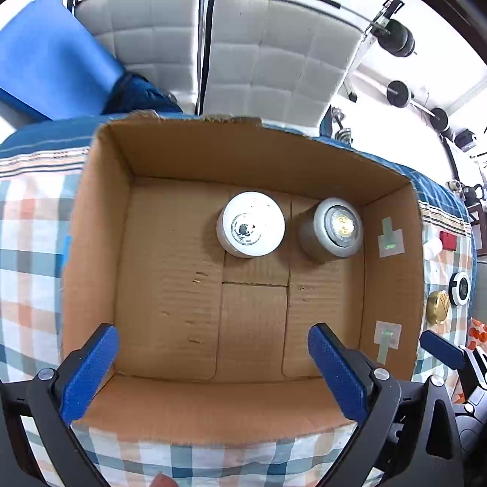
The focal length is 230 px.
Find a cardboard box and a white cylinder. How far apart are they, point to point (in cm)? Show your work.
Cardboard box: pixel (213, 364), depth ≈ 24.5 cm
White cylinder: pixel (251, 222), depth ≈ 22.8 cm
Gap in the image plane ≈ 16.0 cm
Depth gap = 24.5 − 22.8 = 1.7 cm
Distance = √(gap in the image plane² + depth gap²) = √(16.0² + 1.7²) = 16.1 cm
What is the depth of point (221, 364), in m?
0.25
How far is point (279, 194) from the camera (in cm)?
27.4
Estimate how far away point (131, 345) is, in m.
0.24
